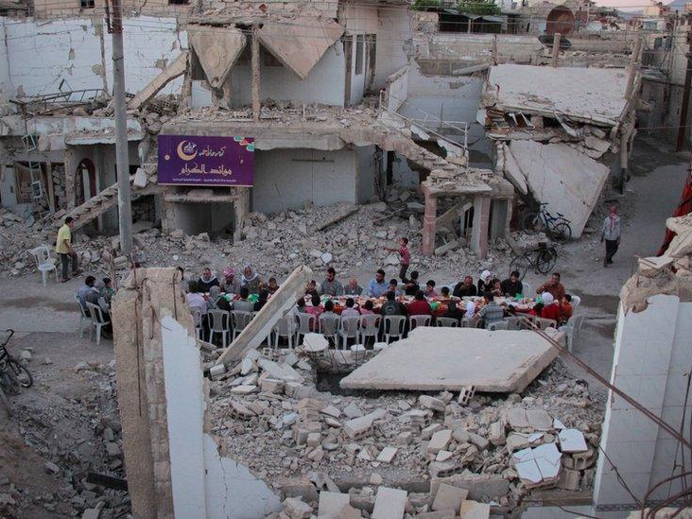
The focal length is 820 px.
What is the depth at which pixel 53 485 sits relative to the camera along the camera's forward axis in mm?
9769

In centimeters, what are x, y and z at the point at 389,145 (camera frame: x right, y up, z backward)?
(101, 268, -1928)

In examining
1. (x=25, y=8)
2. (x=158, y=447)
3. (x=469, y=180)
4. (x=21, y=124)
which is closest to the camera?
(x=158, y=447)

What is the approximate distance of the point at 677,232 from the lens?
33.6 ft

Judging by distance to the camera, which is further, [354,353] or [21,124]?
[21,124]

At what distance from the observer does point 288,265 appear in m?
17.6

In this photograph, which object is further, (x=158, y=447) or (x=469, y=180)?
(x=469, y=180)

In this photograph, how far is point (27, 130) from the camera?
21.3 metres

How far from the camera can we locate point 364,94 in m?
24.3

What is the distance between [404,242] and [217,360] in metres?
6.57

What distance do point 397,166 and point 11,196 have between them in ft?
36.7

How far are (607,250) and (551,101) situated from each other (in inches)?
220

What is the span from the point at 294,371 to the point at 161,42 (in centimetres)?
1550

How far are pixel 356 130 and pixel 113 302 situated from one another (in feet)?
39.4

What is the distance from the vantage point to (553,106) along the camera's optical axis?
21.4 m

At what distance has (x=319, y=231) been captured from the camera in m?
19.2

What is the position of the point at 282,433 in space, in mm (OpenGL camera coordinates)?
(-745, -2028, -9554)

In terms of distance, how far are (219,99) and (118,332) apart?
13.7 metres

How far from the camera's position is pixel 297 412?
32.4 feet

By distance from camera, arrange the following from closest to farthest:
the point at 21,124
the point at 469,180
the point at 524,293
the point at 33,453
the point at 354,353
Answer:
the point at 33,453 < the point at 354,353 < the point at 524,293 < the point at 469,180 < the point at 21,124

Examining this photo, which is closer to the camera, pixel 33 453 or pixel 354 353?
pixel 33 453

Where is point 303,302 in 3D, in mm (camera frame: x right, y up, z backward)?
(-686, -692, -13346)

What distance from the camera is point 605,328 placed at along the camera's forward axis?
1410 cm
